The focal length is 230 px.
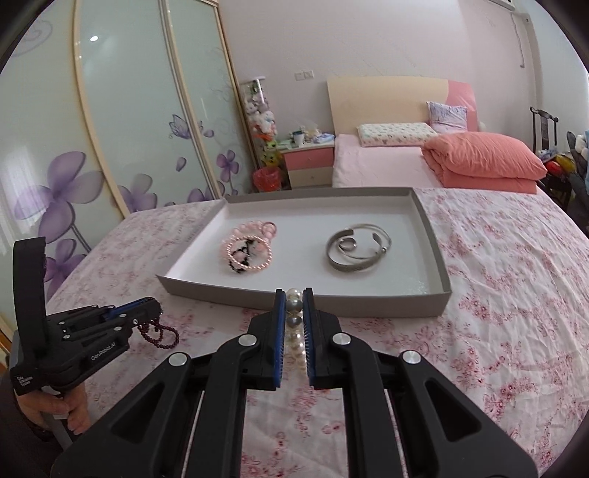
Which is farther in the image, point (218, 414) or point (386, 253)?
point (386, 253)

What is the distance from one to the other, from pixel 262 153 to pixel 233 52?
3.818 ft

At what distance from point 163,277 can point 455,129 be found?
7.216ft

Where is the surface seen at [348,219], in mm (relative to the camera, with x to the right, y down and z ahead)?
(79, -28, 323)

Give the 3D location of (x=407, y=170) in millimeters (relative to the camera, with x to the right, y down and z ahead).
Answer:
(640, -386, 1134)

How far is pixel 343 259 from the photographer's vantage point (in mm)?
260

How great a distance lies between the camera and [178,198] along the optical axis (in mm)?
1307

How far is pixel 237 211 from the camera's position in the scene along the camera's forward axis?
401mm

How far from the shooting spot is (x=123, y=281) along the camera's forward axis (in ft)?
1.016

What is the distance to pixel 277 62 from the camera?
1.668 meters

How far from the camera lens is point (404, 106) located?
162.0 centimetres

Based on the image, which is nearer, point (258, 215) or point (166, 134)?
point (258, 215)

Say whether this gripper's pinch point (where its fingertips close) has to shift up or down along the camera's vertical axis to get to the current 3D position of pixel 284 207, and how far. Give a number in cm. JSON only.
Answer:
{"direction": "up", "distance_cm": 8.9}

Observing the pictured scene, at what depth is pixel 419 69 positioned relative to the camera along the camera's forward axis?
4.616 feet

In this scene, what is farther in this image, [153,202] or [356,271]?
[153,202]

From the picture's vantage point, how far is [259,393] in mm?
151

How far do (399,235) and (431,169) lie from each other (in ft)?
3.723

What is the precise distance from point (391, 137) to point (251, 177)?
1.413 m

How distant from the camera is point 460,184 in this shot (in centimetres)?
86.4

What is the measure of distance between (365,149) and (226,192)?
1.152m

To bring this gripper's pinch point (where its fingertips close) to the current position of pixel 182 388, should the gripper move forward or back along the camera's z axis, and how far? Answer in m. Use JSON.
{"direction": "back", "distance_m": 0.078}

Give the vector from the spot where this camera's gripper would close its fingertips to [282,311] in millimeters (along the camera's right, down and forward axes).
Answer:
(-6, -4, -31)

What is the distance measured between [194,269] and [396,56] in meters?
2.286

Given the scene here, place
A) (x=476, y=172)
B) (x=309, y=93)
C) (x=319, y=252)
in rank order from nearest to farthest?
(x=319, y=252) → (x=476, y=172) → (x=309, y=93)

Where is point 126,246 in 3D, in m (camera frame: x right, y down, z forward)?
(-0.384, 0.017, 0.418)

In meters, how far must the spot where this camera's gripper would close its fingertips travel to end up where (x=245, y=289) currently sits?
0.089

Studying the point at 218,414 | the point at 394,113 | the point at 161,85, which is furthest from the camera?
the point at 394,113
